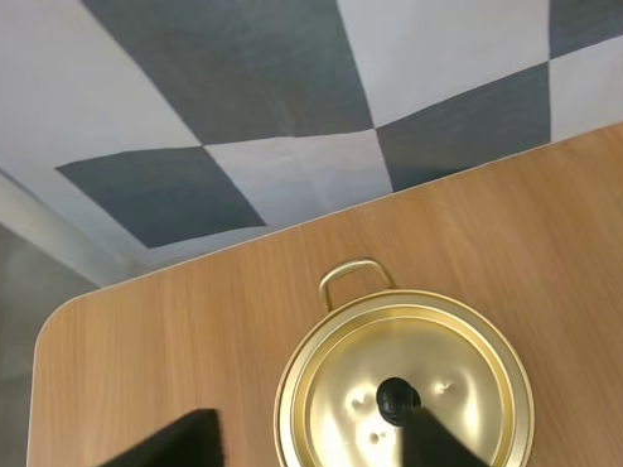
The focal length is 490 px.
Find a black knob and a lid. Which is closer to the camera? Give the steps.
Black knob: at (396, 396), depth: about 30.1 cm
Lid: at (419, 337), depth: about 34.9 cm
Comparison: 30.1 < 34.9
Closer: black knob
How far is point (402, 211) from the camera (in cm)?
46.9
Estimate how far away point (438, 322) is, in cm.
34.8
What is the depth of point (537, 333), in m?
0.395
